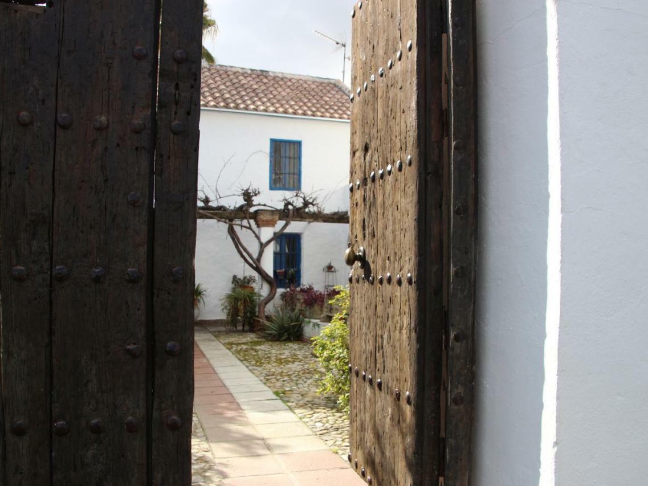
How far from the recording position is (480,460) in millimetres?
2419

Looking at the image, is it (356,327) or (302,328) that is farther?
(302,328)

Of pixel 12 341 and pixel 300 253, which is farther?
pixel 300 253

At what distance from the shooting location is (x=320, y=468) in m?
3.91

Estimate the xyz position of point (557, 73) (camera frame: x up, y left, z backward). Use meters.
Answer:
(0.54, -0.74, -2.05)

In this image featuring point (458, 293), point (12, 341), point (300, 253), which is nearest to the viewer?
point (12, 341)

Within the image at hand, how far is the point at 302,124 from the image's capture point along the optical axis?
15292 mm

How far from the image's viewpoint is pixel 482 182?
246 centimetres

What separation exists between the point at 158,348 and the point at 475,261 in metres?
1.22

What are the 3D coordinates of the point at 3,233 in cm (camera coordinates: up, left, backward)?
(3, 89, -181)

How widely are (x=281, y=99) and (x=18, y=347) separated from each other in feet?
47.4

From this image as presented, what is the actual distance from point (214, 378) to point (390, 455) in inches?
193

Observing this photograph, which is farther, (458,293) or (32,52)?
(458,293)

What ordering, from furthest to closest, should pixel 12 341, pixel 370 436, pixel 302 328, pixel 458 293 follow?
pixel 302 328 > pixel 370 436 > pixel 458 293 > pixel 12 341

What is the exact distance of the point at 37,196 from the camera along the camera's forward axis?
183 centimetres

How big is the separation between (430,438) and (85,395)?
1290mm

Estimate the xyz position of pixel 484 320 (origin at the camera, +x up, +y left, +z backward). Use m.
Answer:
(-0.29, -0.60, -2.42)

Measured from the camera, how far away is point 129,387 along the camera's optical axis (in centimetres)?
189

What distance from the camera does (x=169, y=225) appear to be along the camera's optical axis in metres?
1.91

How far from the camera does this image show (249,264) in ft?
43.7

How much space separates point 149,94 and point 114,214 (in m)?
0.37

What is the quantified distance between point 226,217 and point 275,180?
2.49 metres

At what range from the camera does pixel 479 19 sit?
252cm
